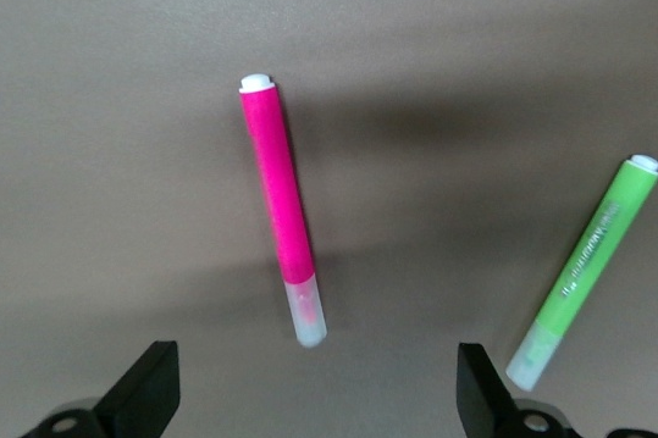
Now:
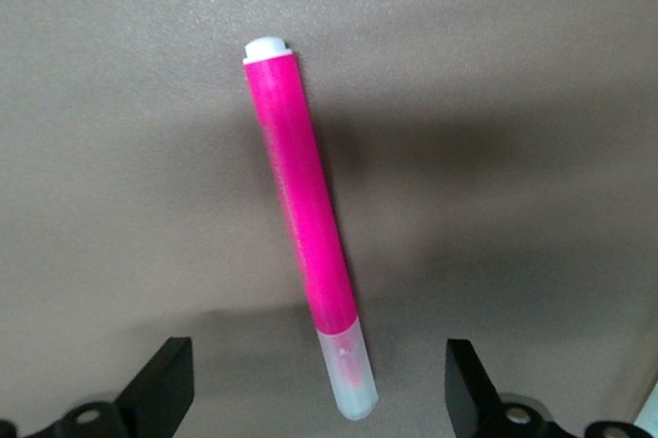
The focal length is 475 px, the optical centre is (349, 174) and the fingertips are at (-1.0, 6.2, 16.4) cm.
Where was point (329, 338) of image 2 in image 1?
[292, 286]
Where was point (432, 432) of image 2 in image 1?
[367, 361]
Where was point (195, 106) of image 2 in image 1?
[190, 99]
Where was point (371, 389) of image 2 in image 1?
[322, 326]
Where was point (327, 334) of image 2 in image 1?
[291, 284]
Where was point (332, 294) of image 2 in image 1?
[295, 255]
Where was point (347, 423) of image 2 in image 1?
[303, 350]
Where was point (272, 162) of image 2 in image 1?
[257, 161]
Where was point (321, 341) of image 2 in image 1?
[286, 287]
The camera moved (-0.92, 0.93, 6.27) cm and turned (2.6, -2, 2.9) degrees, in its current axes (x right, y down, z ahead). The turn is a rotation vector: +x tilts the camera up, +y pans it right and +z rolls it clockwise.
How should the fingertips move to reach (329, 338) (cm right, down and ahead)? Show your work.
In image 1: (292, 286)
Lens distortion: small
Corrected for the turn = (292, 286) rotated by (-2.6, 2, -2.9) degrees = (314, 311)
Shift in y = 311 - 338 = -27 px
Pixels from centre = 311 - 174 = 137 px
Depth = (focal length * move down - pixels from centre * move ahead) / shift = (475 * 0.93 - 137 * 6.27) / (-27) = (441.75 - 858.99) / (-27) = -417.24 / (-27) = 15.5 cm
Right of the camera = (x - centre x) * depth / focal length = (329 - 349) * 15.5 / 475 = -0.7 cm
Down from the camera = (y - centre y) * depth / focal length = (338 - 174) * 15.5 / 475 = 5.4 cm
From the fingertips = (right, down, depth) - fingertips = (-0.7, 5.4, 15.5) - (-1.0, 6.2, 16.4) = (0.3, -0.8, -0.9) cm
Between the fingers? yes
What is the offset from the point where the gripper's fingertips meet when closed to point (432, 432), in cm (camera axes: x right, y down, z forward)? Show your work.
In image 1: (367, 361)
Lens distortion: small
Corrected for the turn = (367, 361) rotated by (-2.6, 2, -2.9) degrees = (394, 385)
Shift in y = 385 - 432 = -47 px
Pixels from centre = 385 - 174 = 211 px
Depth = (focal length * move down - pixels from centre * move ahead) / shift = (475 * 0.93 - 211 * 6.27) / (-47) = (441.75 - 1322.97) / (-47) = -881.22 / (-47) = 18.7 cm
Right of the camera = (x - centre x) * depth / focal length = (432 - 349) * 18.7 / 475 = 3.3 cm
Down from the camera = (y - centre y) * depth / focal length = (432 - 174) * 18.7 / 475 = 10.2 cm
From the fingertips = (right, down, depth) - fingertips = (3.3, 10.2, 18.7) - (-1.0, 6.2, 16.4) = (4.3, 4.0, 2.3) cm
Between the fingers? no
